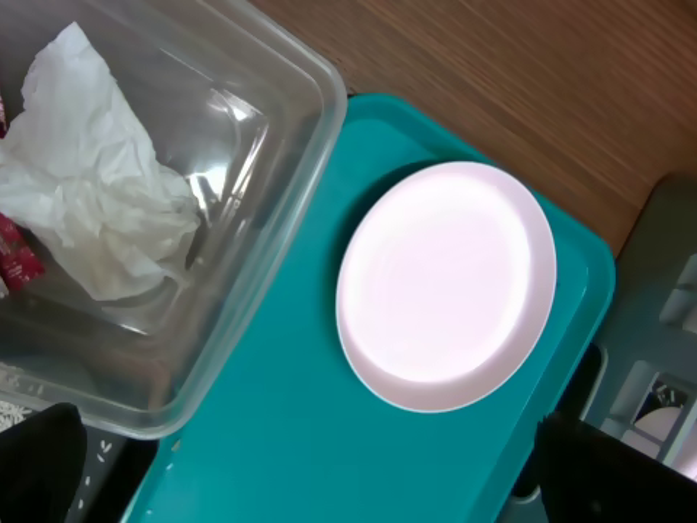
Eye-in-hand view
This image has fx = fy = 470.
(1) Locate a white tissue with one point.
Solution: (66, 173)
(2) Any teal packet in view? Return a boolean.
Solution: False
